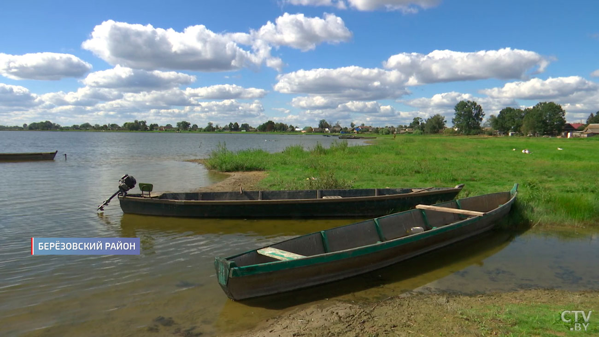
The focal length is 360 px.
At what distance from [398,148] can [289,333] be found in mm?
34490

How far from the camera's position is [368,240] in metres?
8.03

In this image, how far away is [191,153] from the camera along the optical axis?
1655 inches

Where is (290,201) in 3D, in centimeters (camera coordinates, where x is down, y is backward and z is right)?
(102, -1125, -29)

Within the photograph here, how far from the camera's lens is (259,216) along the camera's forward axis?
1140 centimetres

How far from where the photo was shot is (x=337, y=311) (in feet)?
17.8

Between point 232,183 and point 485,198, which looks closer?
point 485,198

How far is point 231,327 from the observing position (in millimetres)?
5203

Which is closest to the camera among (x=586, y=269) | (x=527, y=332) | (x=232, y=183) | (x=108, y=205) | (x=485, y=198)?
(x=527, y=332)

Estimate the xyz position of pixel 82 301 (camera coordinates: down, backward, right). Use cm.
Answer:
(224, -612, -367)

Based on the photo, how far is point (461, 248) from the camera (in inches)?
348

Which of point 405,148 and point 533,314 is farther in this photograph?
point 405,148

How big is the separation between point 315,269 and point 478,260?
4196 millimetres

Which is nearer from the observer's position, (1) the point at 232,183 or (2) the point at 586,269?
(2) the point at 586,269

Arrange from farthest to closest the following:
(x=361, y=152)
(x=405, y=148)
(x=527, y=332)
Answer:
(x=405, y=148) → (x=361, y=152) → (x=527, y=332)

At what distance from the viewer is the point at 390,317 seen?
515 centimetres

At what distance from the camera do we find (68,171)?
24125 millimetres

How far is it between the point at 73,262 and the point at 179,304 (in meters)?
3.58

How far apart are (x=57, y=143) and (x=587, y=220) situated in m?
76.3

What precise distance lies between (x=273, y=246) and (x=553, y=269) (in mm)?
5803

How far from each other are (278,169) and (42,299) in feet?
51.0

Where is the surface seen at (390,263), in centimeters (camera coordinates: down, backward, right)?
(191, -732, 184)

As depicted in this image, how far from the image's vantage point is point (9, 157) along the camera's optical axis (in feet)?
100
